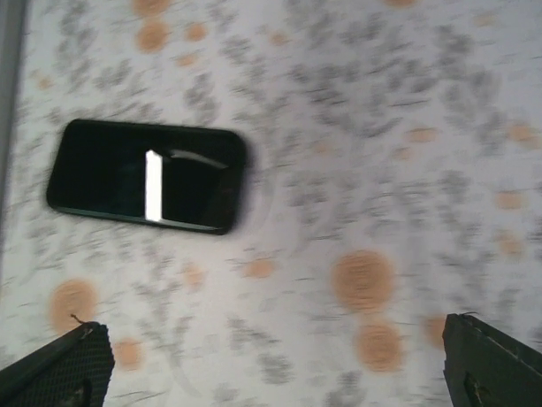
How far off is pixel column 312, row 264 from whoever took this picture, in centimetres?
24.8cm.

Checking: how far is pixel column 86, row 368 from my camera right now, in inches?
3.3in.

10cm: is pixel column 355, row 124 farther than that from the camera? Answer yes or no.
Yes.

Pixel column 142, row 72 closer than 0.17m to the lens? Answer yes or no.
No.

